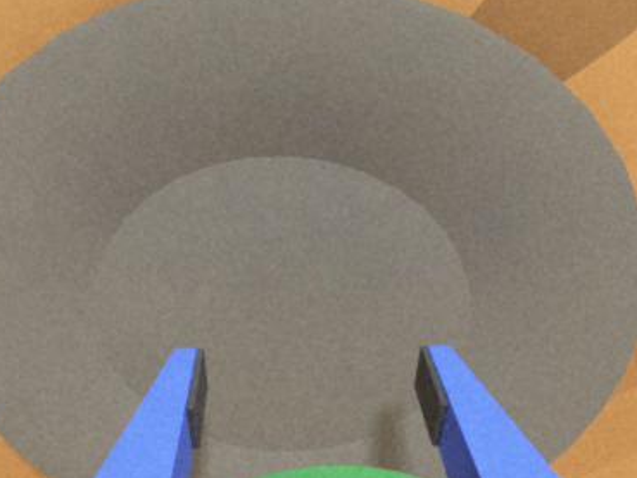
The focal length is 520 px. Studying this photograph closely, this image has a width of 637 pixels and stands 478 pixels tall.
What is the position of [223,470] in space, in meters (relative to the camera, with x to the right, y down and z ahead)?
(-0.039, 0.092, 0.209)

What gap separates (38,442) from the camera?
0.617 feet

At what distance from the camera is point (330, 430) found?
0.204 m

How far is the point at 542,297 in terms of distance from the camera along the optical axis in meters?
0.165

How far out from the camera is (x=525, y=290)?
0.540ft

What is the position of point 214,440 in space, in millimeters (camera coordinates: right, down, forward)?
(-42, 79, 205)

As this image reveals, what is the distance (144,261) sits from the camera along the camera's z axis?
0.161 meters

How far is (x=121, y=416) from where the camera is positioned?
0.631ft

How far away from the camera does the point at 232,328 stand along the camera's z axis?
0.577 ft

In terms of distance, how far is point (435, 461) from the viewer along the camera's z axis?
204 millimetres

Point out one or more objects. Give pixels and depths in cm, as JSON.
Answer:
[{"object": "plate", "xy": [280, 233], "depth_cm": 15.7}]
